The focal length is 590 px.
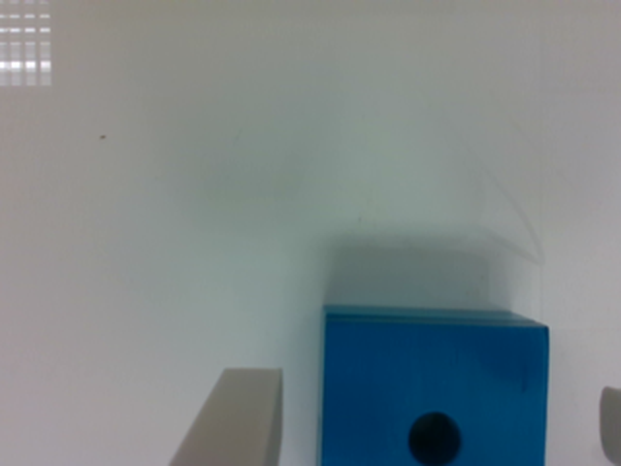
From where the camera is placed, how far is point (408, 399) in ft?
0.60

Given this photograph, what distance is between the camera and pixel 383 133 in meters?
0.21

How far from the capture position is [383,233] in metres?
0.21

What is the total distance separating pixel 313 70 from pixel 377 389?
0.11m

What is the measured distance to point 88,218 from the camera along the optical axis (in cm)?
20.4

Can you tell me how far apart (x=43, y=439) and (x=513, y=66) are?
207mm

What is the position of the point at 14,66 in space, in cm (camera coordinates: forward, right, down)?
(20.1, -9.9, -5.5)

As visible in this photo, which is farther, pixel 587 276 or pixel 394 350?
pixel 587 276

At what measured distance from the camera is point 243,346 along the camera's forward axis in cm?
20.8

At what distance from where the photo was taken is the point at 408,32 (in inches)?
8.12

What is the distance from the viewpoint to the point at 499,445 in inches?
7.24

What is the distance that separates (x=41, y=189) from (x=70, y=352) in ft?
0.18

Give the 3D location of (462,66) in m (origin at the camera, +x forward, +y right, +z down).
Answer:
(0.207, 0.052, -0.057)

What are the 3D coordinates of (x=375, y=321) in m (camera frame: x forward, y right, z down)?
(0.185, 0.020, 0.028)

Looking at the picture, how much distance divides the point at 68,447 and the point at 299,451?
3.12 inches

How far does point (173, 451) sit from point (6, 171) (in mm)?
111

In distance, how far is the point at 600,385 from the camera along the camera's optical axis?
0.21 m

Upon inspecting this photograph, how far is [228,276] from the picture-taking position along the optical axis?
20.6cm

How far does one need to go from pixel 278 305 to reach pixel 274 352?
0.02 m
